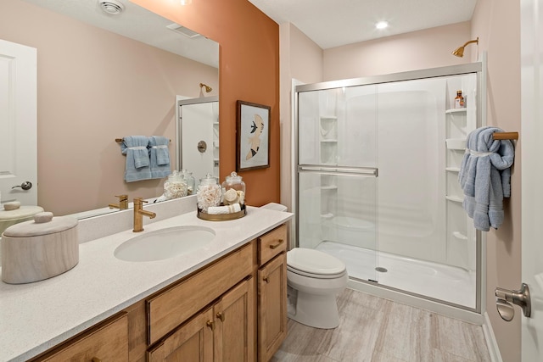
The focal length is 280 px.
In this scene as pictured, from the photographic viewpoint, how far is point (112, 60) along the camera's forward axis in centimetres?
138

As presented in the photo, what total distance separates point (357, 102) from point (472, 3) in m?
1.19

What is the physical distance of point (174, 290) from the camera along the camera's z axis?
97 cm

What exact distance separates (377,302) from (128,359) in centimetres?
212

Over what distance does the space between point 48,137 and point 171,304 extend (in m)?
0.87

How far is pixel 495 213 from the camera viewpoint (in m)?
1.38

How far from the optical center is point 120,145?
1.44 m

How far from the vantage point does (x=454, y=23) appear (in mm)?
2744

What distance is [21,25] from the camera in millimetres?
1079

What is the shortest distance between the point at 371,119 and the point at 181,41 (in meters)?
1.77

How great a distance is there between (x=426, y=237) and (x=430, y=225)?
0.47ft

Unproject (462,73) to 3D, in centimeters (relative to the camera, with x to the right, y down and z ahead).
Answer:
(142, -80, 208)

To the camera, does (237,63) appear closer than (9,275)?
No

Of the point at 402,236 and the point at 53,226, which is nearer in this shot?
the point at 53,226

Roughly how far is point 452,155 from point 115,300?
3.02m

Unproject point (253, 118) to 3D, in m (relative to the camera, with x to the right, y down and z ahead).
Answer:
(-0.16, -0.54, 2.40)

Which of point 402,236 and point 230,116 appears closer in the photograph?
point 230,116

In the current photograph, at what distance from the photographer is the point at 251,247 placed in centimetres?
142

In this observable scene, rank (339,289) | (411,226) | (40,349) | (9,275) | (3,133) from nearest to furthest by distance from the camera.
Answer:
(40,349) < (9,275) < (3,133) < (339,289) < (411,226)

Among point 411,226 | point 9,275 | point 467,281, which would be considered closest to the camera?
point 9,275

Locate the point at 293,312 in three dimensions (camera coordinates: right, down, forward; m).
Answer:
(0.17, 1.02, 2.17)

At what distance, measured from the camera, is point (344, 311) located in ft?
7.39

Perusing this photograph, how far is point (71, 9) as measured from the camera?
1231 mm
